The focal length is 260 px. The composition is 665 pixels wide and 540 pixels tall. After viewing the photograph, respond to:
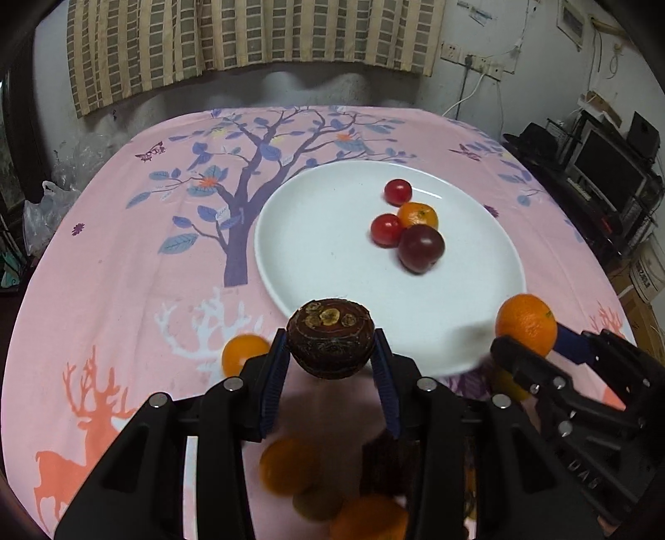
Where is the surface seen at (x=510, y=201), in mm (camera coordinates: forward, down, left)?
(331, -118, -299)

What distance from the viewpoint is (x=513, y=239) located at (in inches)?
10.87

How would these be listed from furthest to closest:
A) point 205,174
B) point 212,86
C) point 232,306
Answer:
1. point 212,86
2. point 205,174
3. point 232,306

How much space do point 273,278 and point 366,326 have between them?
91mm

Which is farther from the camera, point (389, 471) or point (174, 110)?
point (174, 110)

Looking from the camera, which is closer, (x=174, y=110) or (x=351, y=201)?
(x=351, y=201)

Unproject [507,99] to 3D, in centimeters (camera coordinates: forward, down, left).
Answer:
(77.9, -82.8, -85.0)

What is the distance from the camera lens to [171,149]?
1.157ft

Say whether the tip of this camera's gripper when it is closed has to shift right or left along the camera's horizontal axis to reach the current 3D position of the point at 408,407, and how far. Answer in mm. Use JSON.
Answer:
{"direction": "right", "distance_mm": 26}

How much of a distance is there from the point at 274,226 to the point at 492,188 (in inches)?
14.17

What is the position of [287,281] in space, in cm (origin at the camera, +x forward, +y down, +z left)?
(19.5, 0.6, 3.2)

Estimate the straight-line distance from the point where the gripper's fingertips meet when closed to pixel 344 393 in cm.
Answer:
5.6

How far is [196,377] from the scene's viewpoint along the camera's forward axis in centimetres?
15.9

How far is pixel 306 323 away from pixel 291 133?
375 mm

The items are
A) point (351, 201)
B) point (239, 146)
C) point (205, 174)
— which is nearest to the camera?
point (351, 201)

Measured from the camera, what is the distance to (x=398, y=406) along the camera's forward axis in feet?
0.236

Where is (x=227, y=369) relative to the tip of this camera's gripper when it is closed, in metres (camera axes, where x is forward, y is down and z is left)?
(0.013, 0.025, 0.063)

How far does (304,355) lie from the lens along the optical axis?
4.12 inches

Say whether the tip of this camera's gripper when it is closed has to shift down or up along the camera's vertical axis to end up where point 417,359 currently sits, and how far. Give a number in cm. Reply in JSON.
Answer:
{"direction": "down", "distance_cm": 2.7}

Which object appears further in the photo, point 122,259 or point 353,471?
point 122,259

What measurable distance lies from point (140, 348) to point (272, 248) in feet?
0.470

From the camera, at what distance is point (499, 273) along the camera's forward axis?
0.717 ft

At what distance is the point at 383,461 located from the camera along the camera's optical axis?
0.119 m

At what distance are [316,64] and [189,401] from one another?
1.024 m

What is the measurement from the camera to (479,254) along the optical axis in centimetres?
24.4

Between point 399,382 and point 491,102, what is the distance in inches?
51.81

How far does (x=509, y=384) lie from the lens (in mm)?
141
